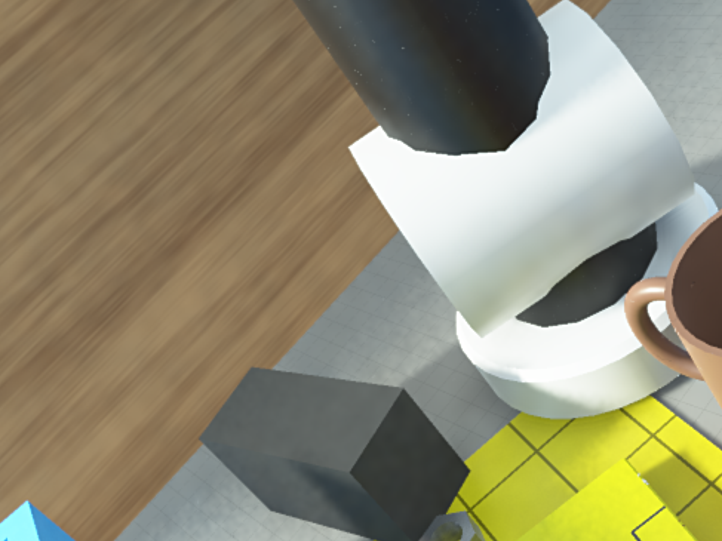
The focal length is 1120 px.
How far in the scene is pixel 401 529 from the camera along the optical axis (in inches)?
19.84

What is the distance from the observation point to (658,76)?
2.267 ft

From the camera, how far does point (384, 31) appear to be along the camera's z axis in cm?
43.2

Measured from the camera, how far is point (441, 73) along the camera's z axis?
44.0 centimetres

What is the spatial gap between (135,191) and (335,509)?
1.138 feet

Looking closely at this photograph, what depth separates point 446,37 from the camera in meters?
0.43

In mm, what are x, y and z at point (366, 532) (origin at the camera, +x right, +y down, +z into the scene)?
(3, 124, 535)

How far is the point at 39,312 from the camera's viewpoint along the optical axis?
0.78m

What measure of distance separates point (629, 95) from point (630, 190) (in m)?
0.04

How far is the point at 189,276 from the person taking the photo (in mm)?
833

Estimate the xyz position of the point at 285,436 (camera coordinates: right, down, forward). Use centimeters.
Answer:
(-3.5, 7.7, 52.6)

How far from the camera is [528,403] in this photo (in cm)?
52.4
